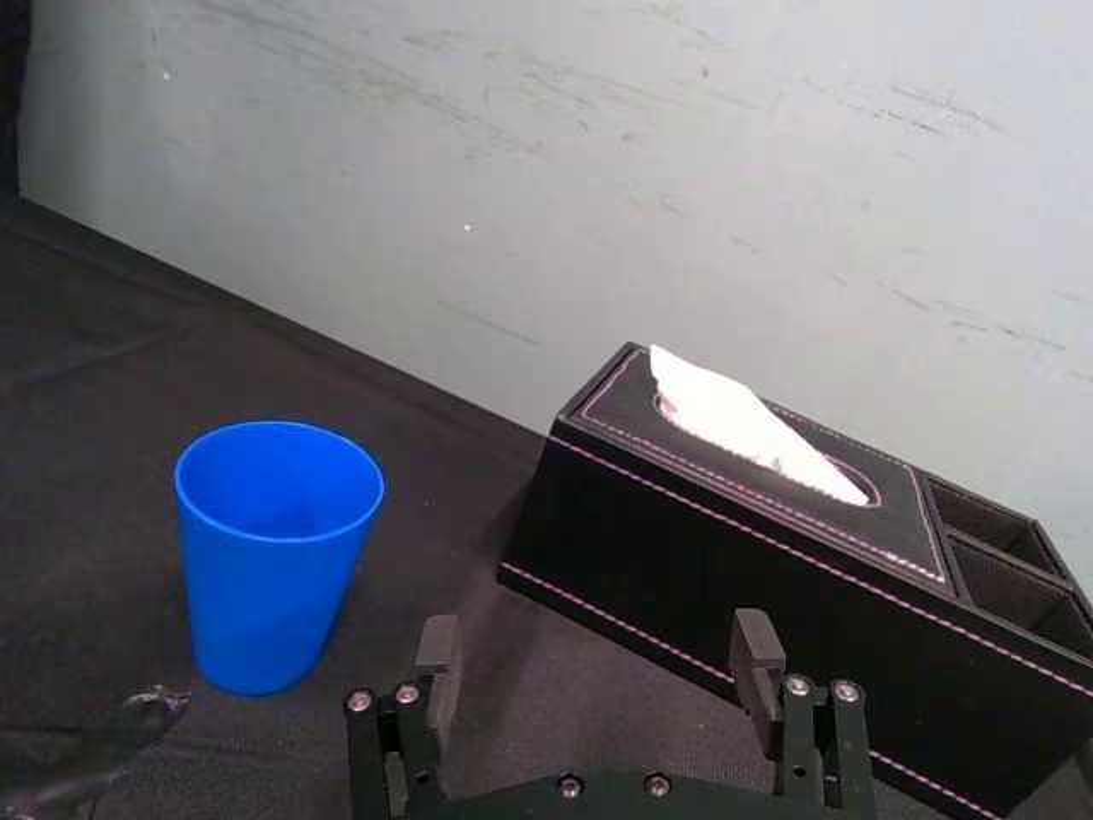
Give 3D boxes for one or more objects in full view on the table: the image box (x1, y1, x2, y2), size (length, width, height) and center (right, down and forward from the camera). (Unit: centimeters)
1. blue plastic cup: [174, 420, 384, 695], [6.3, 6.1, 8.2], [-9.7, 5.5, 23.5] cm

